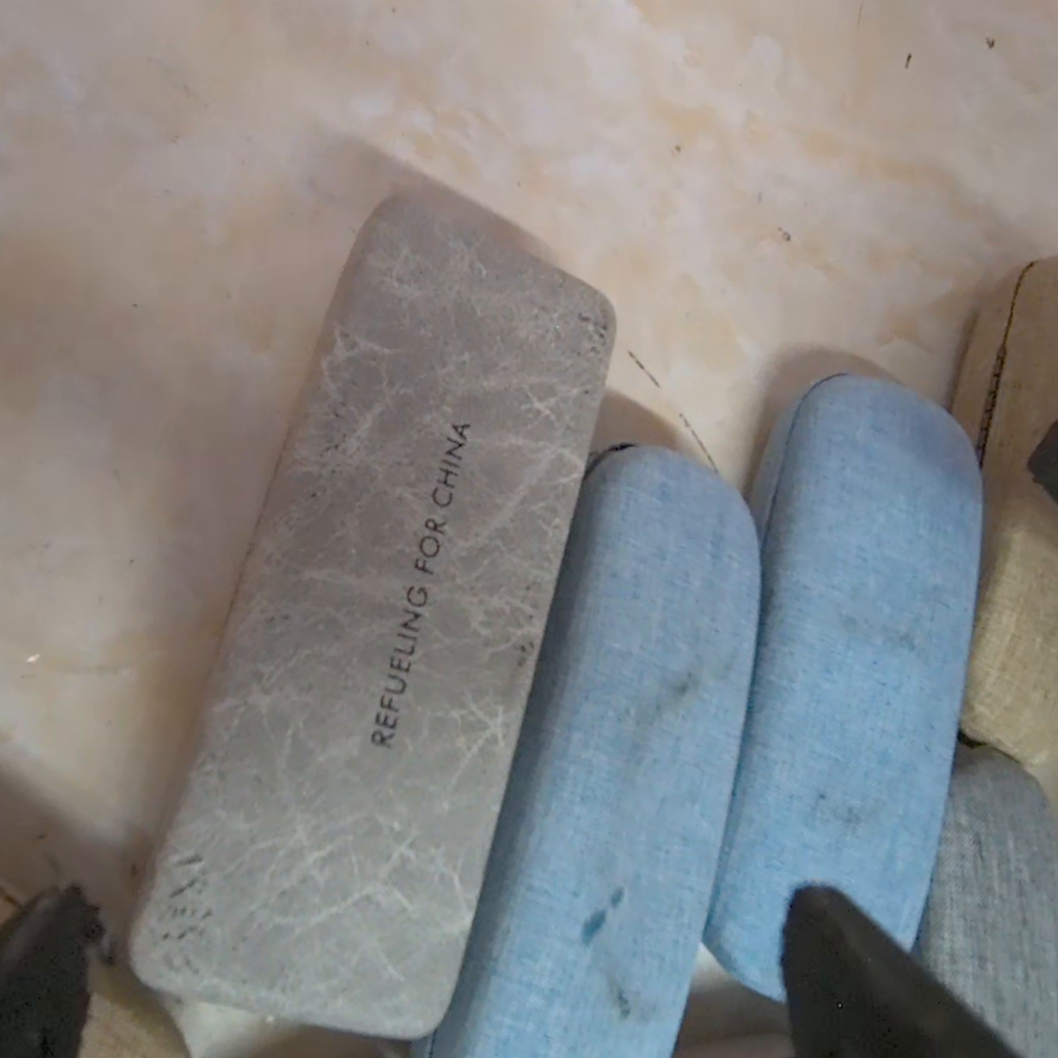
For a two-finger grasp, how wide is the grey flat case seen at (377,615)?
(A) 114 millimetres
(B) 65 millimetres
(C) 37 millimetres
(B) 65 millimetres
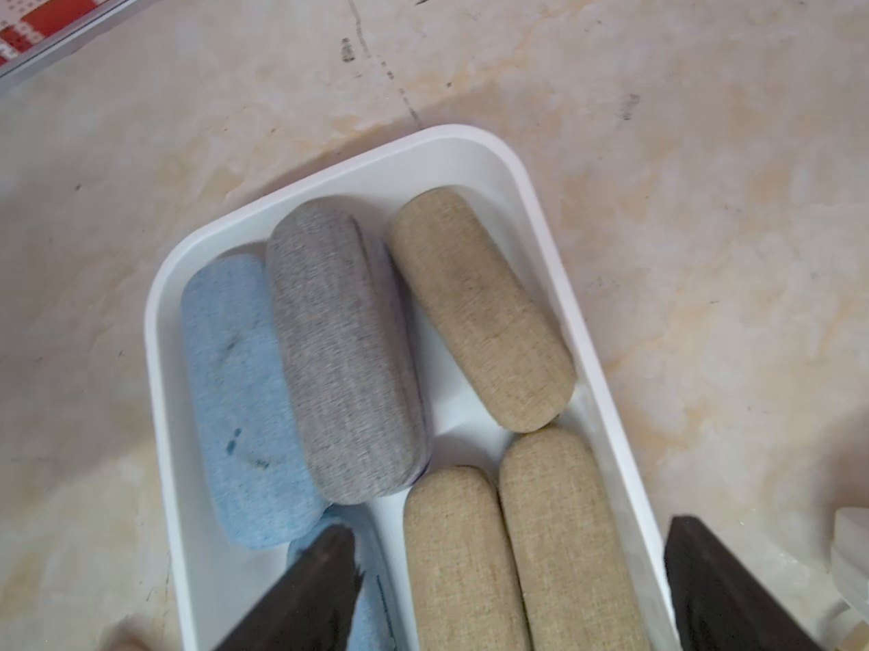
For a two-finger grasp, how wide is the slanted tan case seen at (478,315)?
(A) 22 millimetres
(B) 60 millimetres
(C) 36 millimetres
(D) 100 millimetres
(B) 60 millimetres
